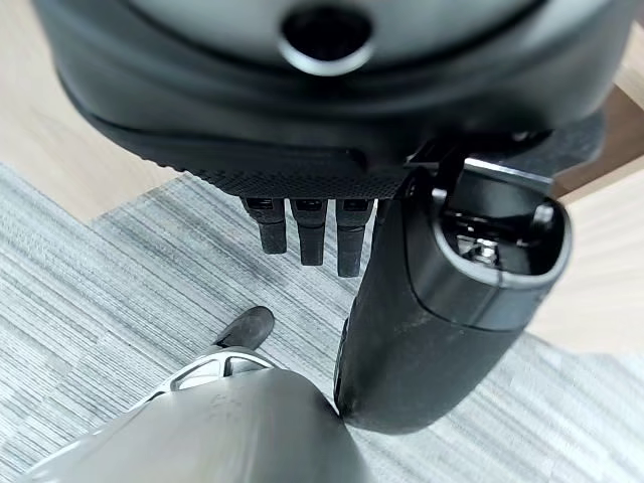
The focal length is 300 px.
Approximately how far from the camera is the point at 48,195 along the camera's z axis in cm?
41.1

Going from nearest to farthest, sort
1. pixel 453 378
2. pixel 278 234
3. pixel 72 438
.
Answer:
pixel 453 378 < pixel 278 234 < pixel 72 438

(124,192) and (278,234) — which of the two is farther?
(124,192)

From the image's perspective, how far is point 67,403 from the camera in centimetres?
49.0

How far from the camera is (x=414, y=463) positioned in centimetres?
60.4

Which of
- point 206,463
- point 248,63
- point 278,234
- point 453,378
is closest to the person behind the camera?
point 248,63

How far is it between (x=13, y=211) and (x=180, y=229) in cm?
27.0

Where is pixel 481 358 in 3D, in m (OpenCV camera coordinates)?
(0.031, 0.022, 0.065)

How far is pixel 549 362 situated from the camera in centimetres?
73.8

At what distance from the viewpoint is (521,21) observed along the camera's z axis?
0.132 ft

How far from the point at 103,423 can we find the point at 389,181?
2.120 ft

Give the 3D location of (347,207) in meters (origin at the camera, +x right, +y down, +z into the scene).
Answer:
(0.005, -0.020, 0.131)

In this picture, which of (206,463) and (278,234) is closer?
(206,463)

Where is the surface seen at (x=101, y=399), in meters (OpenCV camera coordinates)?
(-0.386, 0.242, 0.501)

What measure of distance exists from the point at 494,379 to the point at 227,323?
1.942ft

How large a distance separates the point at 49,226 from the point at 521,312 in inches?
28.10

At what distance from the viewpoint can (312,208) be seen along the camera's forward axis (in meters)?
0.15

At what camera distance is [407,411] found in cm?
8.3

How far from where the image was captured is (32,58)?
0.875 ft

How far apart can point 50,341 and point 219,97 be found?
65.6cm

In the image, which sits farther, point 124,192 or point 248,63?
point 124,192

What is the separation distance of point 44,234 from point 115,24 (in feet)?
2.21

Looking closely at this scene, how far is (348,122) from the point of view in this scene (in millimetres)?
55
